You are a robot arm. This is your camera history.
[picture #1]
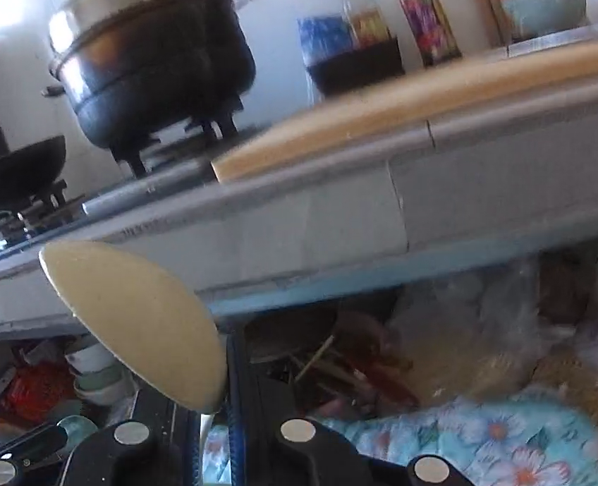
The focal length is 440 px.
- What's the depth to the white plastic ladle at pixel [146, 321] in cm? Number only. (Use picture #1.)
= 8.7
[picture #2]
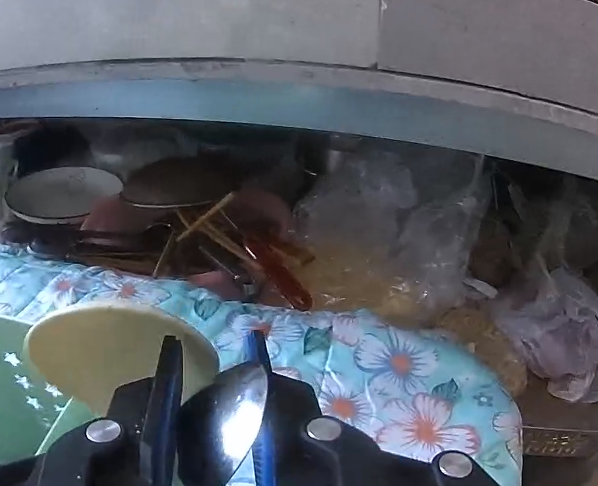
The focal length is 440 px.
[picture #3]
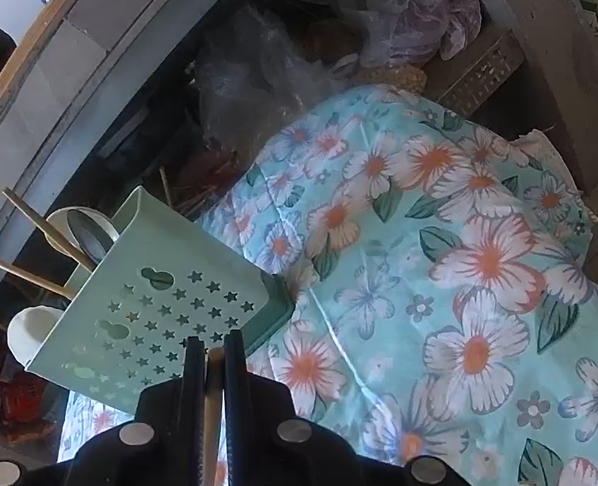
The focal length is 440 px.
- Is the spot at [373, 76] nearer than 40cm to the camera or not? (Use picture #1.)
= nope
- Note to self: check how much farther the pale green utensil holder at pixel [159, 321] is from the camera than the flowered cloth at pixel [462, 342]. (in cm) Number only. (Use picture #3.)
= 8.1
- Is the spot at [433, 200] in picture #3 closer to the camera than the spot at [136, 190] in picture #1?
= yep
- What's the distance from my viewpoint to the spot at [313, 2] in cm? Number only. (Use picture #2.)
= 18.4
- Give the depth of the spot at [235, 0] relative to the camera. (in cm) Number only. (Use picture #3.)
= 59.5
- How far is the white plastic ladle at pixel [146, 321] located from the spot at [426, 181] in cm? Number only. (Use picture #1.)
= 21.4
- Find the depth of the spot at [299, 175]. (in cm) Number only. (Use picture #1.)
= 28.0
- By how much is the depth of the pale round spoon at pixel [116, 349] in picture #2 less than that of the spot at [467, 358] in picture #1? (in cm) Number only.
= 38.1
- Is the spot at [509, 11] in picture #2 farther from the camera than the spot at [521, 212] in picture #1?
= nope
